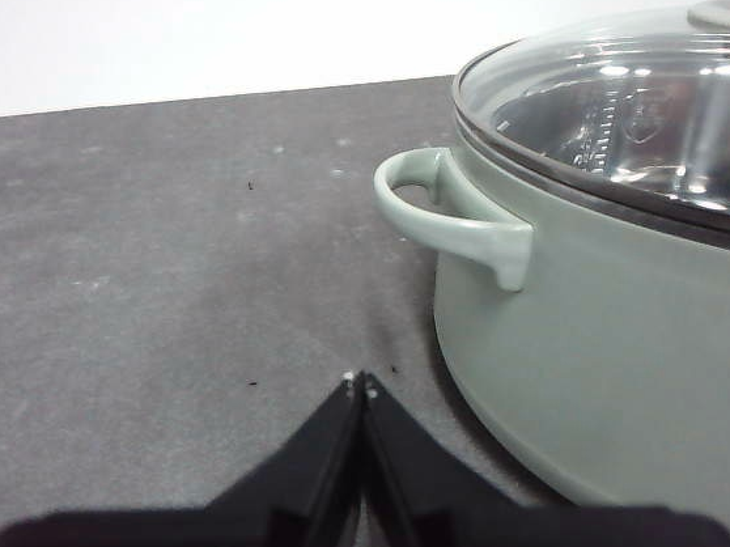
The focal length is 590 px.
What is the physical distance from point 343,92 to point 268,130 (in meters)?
0.144

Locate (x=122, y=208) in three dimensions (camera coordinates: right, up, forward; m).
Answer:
(-0.195, 0.052, 0.478)

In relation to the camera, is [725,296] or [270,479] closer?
[270,479]

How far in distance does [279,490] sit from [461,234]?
0.118 metres

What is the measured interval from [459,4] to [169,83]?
1.203 feet

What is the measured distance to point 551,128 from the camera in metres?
0.303

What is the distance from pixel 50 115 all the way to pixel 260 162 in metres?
0.312

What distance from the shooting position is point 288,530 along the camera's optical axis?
62 millimetres

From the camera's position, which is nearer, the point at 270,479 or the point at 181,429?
the point at 270,479

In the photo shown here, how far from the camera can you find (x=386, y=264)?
15.49 inches

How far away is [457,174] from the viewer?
22.2 cm

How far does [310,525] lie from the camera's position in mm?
74

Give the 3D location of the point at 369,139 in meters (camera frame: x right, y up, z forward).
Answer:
(0.004, 0.132, 0.585)

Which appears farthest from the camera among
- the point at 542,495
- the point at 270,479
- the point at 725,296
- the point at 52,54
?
the point at 52,54

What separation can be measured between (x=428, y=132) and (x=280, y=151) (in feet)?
0.486

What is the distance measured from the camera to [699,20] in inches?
9.02

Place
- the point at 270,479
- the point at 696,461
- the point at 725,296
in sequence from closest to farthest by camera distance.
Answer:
1. the point at 270,479
2. the point at 725,296
3. the point at 696,461

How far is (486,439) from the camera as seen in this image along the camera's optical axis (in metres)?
0.269

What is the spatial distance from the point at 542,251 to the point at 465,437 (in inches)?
4.68

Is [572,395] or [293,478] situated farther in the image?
[572,395]

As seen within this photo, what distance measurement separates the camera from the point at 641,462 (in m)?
0.186

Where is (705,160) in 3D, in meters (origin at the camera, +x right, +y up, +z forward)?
(0.184, 0.061, 0.324)

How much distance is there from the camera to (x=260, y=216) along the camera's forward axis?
1.507ft
